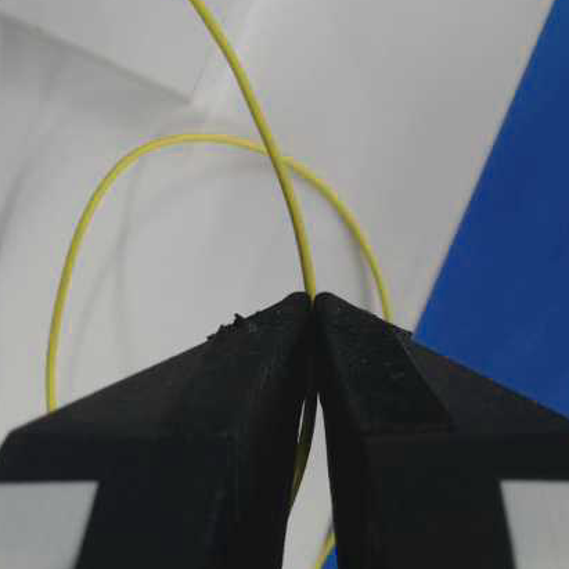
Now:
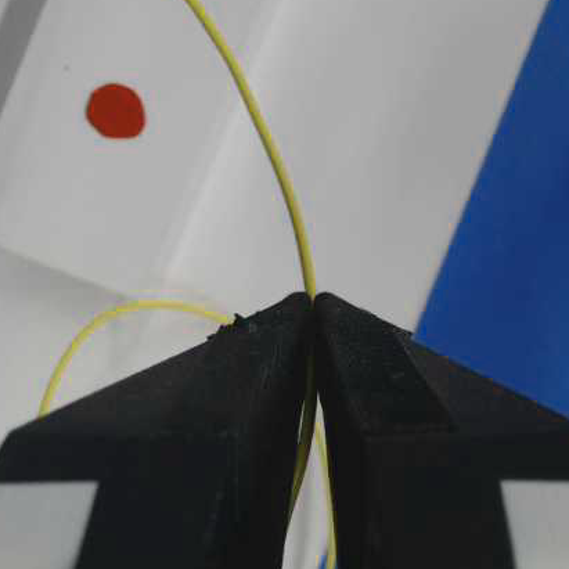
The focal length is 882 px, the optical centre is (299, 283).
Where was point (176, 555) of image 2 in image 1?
on the gripper
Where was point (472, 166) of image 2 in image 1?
out of view
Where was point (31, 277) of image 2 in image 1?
[71, 79]
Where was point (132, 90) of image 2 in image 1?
out of view
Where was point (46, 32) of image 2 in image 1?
out of view
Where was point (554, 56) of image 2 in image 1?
out of view
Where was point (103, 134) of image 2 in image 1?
out of view
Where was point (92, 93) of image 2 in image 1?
out of view
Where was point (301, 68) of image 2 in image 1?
out of view
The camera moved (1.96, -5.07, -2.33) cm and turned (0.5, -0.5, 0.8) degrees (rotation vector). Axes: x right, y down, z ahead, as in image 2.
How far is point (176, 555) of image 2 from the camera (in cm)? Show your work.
In image 1: it moves with the camera, so can't triangulate
Depth by eye ≈ 6.4 cm
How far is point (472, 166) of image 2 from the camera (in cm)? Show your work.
In image 1: out of view, so can't triangulate
Depth by eye ≈ 28.4 cm
